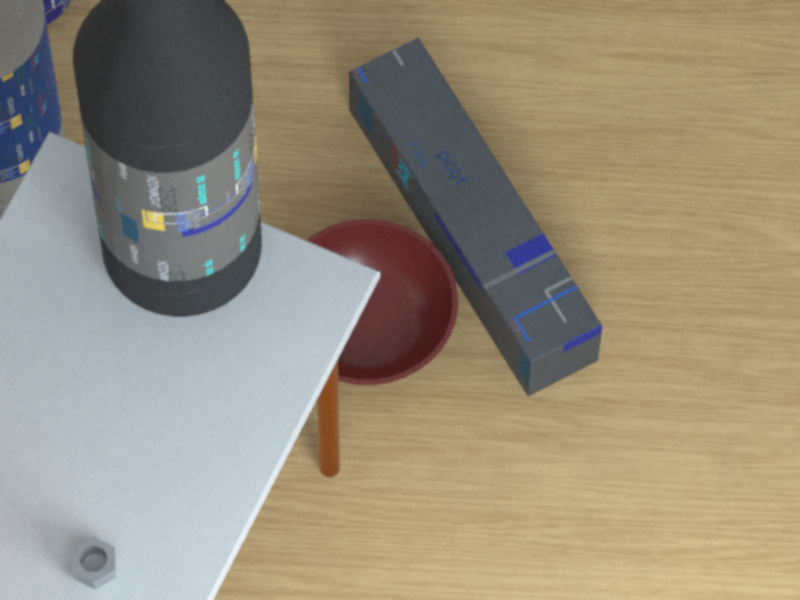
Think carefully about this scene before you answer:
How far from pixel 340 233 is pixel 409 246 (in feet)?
0.122

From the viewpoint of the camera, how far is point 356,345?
6.425 feet

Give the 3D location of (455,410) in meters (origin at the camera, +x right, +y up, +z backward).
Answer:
(0.029, -0.058, -1.948)

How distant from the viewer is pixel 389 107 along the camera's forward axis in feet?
6.465

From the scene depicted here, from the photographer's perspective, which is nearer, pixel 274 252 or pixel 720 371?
pixel 274 252

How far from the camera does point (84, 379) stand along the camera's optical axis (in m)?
1.724

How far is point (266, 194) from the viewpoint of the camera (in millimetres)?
2000

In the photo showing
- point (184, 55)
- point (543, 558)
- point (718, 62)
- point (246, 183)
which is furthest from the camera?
point (718, 62)

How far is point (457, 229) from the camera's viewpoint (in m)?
1.941

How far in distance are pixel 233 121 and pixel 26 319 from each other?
0.198 meters

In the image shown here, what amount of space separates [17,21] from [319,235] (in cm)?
22.1

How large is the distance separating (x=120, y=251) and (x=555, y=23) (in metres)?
0.431

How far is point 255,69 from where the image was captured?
2.032 m

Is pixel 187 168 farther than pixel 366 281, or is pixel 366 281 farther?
pixel 366 281

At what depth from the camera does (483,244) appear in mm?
1937

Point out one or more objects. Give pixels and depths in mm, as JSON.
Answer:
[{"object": "box", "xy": [474, 217], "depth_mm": 1944}]

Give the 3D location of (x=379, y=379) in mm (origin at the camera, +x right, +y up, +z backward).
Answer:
(-11, -41, -1923)

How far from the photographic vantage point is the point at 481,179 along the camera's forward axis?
6.407 feet
